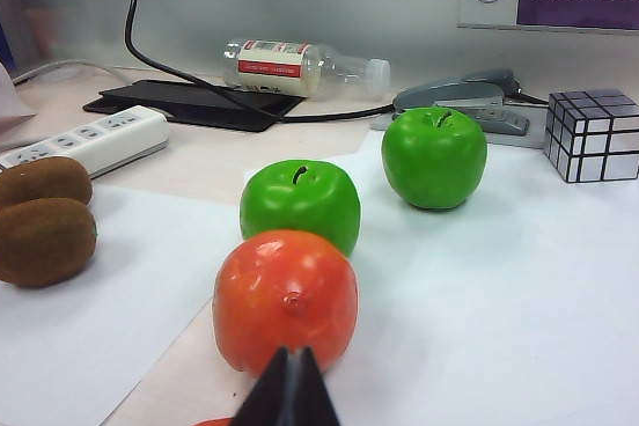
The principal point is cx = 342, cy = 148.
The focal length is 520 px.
<question>Find the white power strip in the camera frame (x right, y down, z forward) and report its coordinates in centimetres.</question>
<answer>(-21.4, -1.0, 51.1)</answer>
<question>Identify the green apple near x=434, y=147 and give its position relative to the camera as x, y, z in centimetres, using the axes x right, y down, z forward.</question>
<answer>(6.6, -0.1, 37.7)</answer>
<question>Estimate the camera-relative 3D coordinates of the kiwi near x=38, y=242. Units: centimetres. Axes: x right, y down, z forward.</question>
<answer>(-20.1, 6.2, 35.0)</answer>
